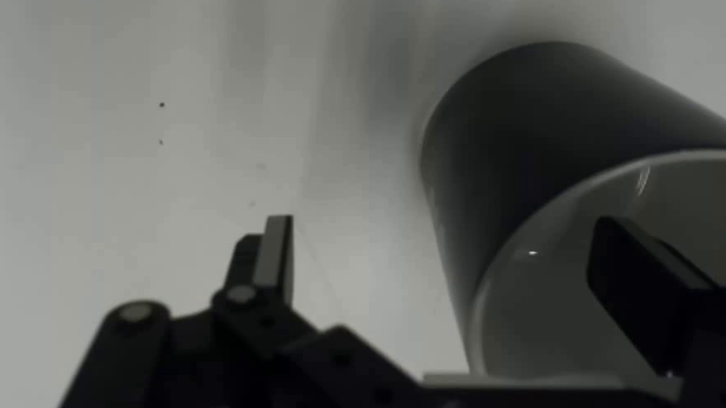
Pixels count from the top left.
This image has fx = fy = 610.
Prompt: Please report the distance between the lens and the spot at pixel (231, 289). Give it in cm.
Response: Approximately 12.0 cm.

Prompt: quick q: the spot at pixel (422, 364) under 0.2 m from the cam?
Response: no

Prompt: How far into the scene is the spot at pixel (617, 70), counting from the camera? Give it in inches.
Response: 6.7 in, roughly.

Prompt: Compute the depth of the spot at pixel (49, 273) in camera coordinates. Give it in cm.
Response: 24.2 cm, roughly.

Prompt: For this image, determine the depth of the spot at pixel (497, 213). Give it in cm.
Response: About 13.0 cm from the camera.

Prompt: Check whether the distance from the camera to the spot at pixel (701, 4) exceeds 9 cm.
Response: yes

